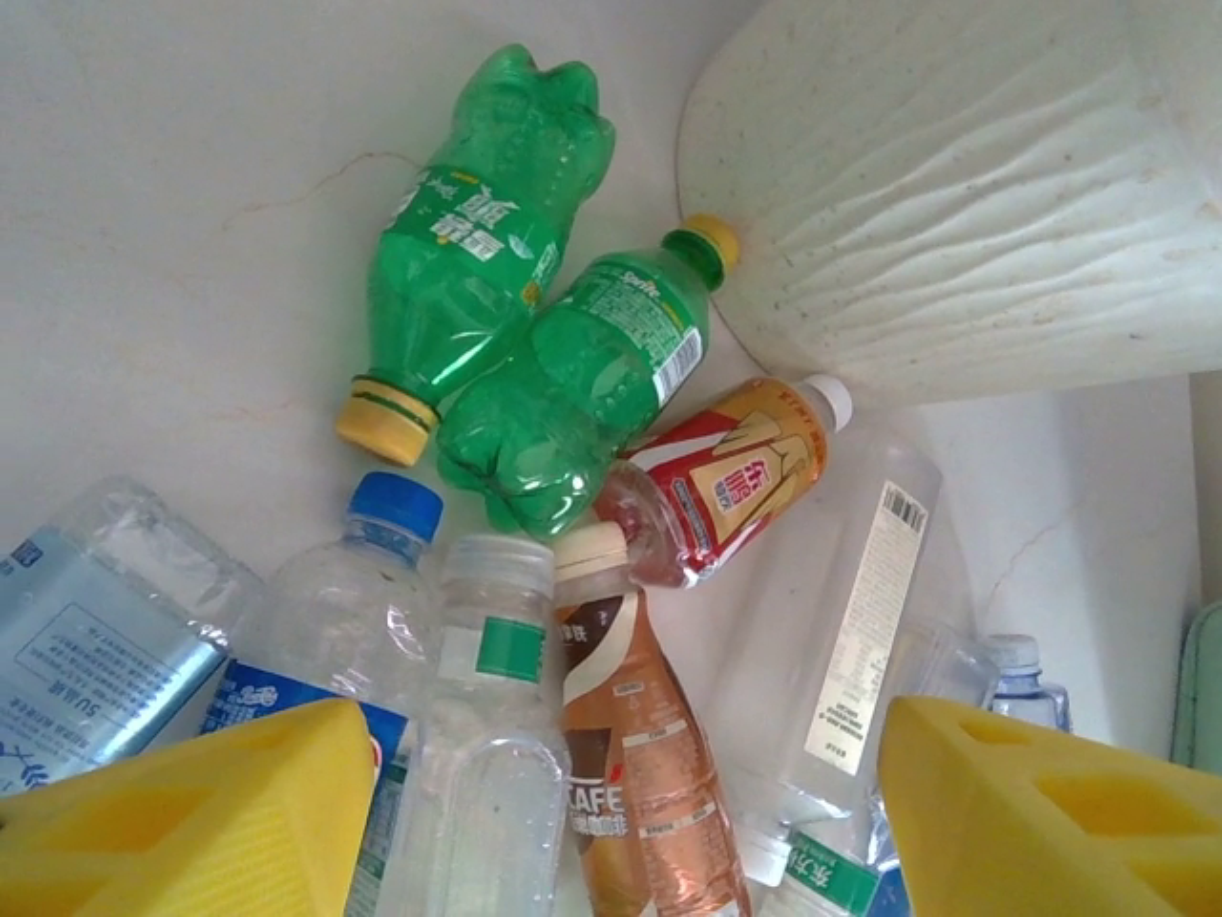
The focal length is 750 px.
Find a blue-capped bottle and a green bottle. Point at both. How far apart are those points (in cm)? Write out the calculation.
Blue-capped bottle: at (350, 629), depth ≈ 22.3 cm
Green bottle: at (472, 243), depth ≈ 24.8 cm
Gap in the image plane ≈ 12.6 cm
Depth gap = 24.8 - 22.3 = 2.5 cm
Total distance = √(gap in the image plane² + depth gap²) = √(12.6² + 2.5²) = 12.8 cm
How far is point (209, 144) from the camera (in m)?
0.262
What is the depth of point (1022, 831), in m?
0.063
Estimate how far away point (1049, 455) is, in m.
0.520
